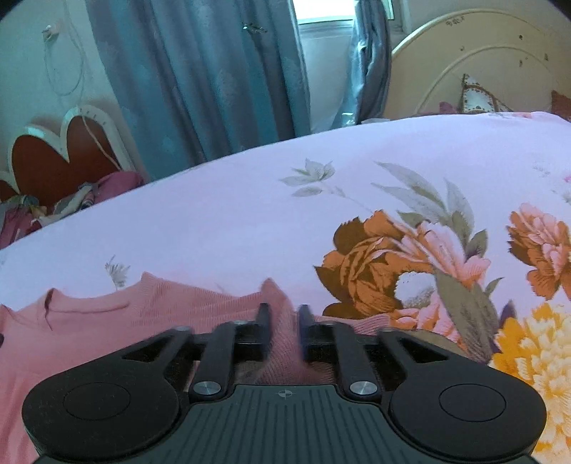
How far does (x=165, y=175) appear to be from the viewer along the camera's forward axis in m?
1.179

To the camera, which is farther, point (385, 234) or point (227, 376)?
point (385, 234)

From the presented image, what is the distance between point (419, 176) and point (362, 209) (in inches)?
3.20

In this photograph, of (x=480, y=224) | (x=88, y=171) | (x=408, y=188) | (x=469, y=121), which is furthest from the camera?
(x=88, y=171)

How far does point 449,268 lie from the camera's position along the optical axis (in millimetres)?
166

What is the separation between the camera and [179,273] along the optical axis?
21.8 cm

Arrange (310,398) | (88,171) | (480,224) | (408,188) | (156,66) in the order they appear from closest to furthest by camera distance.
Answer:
(310,398), (480,224), (408,188), (156,66), (88,171)

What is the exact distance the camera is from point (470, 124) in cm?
31.0

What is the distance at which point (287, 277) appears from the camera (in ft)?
0.638

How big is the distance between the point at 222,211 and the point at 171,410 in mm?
236

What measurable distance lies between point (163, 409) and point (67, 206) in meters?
1.496

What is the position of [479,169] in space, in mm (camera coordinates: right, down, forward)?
(221, -85, 231)

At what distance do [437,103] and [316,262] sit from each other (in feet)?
4.110

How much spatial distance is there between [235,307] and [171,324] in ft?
0.175

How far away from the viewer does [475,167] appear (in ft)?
0.773

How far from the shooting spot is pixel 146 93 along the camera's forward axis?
90.9 cm

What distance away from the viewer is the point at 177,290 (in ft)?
0.652

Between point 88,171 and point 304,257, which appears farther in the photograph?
point 88,171

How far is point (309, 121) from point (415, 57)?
0.591m

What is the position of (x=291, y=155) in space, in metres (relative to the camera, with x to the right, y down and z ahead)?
(0.009, -0.111, 0.315)

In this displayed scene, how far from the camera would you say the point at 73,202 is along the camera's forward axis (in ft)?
3.452

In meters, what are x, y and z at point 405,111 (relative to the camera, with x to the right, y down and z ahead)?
(0.555, -0.612, 1.015)

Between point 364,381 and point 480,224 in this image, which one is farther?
point 480,224
